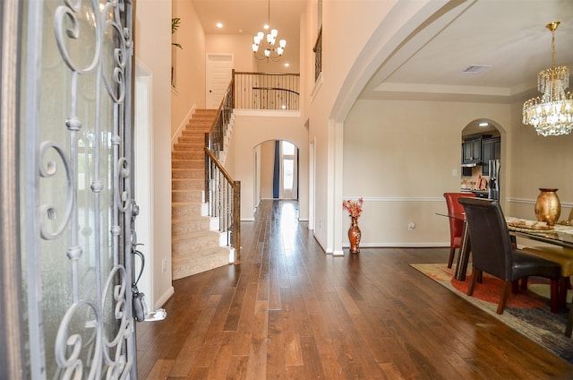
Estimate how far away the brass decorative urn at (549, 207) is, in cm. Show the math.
Opposite edges: (549, 187), (549, 226)
True span ≈ 39.0 cm
Apparent span = 226 − 187 = 39 px
Focal length ≈ 280 px
Depth = focal length × true span / apparent span = 280 × 39.0 / 39 = 280.0 cm
